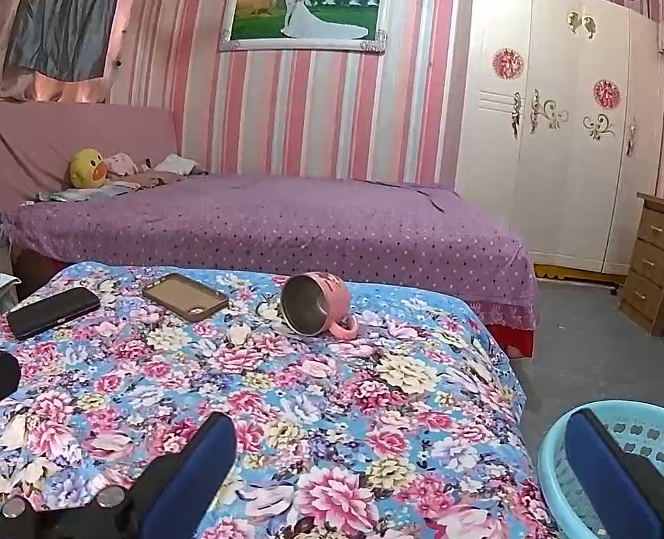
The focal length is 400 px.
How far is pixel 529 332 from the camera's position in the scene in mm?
1151

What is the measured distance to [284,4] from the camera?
273.5cm

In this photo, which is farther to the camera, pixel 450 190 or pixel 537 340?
pixel 450 190

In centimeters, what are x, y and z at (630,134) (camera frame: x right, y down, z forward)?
(206.1, -102.1, 216.2)

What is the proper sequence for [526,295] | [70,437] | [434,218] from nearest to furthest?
[70,437], [526,295], [434,218]

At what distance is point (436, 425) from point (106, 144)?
2.58m

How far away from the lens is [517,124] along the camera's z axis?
2.28 m

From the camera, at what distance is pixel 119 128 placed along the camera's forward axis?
2334mm

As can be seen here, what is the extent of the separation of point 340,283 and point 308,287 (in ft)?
0.15

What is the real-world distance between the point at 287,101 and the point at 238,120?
433 millimetres

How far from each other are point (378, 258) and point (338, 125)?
83.78 inches

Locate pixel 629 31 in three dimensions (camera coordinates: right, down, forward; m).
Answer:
(2.048, -1.826, 1.947)

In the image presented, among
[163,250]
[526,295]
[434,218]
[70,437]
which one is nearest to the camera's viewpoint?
[70,437]

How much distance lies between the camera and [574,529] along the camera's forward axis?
0.20 meters

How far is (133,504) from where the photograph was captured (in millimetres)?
67

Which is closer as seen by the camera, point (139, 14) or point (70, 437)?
point (70, 437)

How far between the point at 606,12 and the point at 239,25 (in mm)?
2824

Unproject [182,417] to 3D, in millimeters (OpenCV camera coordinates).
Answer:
(-143, 133, 338)

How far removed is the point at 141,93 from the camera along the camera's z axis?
2.67 meters

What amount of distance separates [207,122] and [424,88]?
176.8 cm

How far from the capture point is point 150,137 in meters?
2.75

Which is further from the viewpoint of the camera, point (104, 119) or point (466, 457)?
point (104, 119)

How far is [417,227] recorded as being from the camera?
4.092 feet
